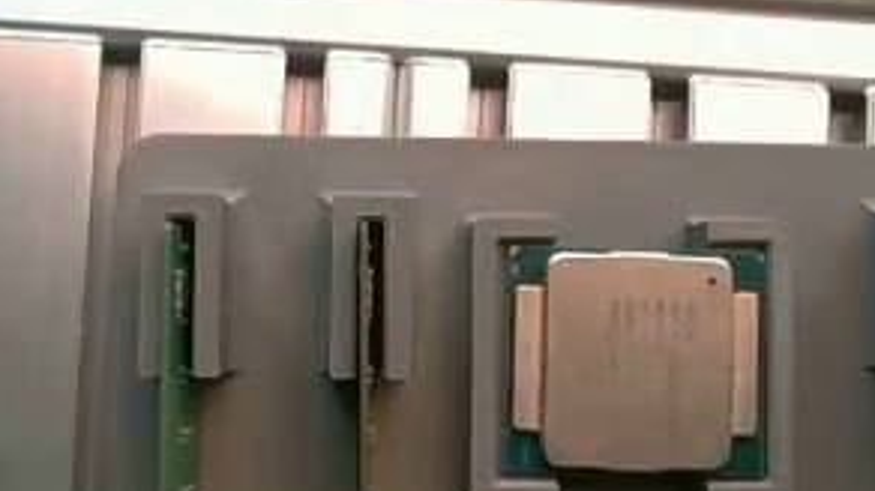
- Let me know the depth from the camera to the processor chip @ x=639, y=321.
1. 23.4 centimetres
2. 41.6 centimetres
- 1.
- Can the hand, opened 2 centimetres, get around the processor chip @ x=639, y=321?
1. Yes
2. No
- 2.
